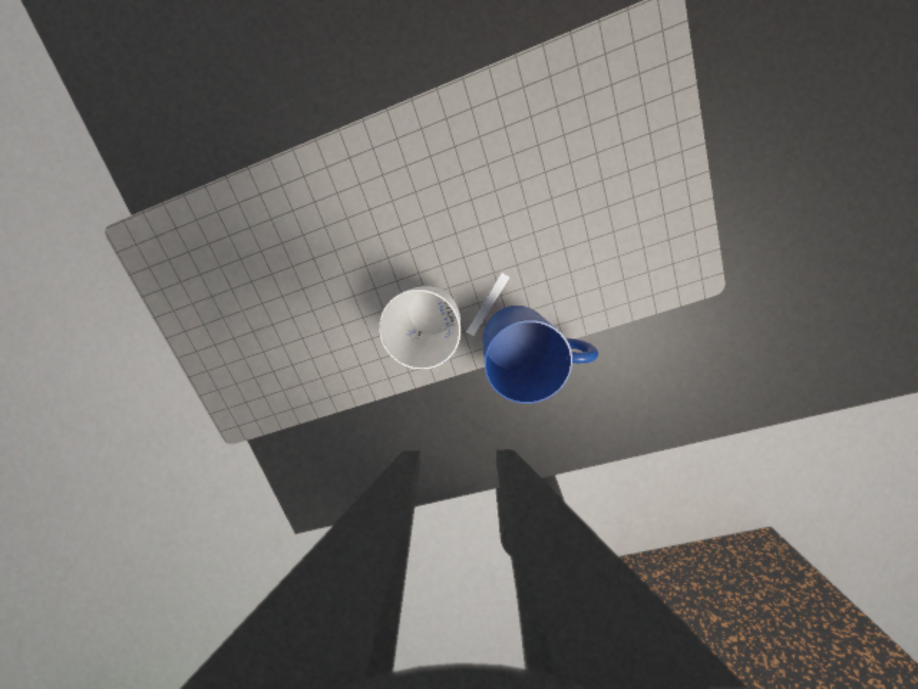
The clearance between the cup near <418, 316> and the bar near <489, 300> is 17 mm.
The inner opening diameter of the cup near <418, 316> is 63 mm.
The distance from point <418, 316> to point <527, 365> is 126 mm.
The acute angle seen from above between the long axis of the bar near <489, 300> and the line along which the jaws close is 59 degrees.
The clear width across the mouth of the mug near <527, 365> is 70 mm.
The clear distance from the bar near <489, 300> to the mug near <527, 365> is 5 mm.
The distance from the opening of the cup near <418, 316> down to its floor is 84 mm.
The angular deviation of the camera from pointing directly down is 16 degrees.
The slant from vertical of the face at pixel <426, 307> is 90 degrees.
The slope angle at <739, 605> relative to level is 90 degrees.
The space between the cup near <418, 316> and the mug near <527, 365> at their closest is 25 mm.
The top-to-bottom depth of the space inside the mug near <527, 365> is 77 mm.
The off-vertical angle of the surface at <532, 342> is 90 degrees.
